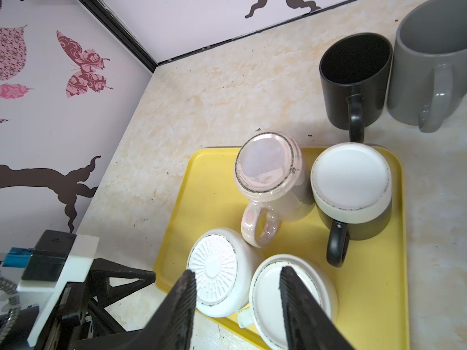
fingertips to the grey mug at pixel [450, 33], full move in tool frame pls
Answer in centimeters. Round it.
right 24 / up 11 / forward 20
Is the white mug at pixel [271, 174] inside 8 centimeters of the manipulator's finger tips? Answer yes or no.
no
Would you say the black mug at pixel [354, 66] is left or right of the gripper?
right
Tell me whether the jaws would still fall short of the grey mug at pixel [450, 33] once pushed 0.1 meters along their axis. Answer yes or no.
yes
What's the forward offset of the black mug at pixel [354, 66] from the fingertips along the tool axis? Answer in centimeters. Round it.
26
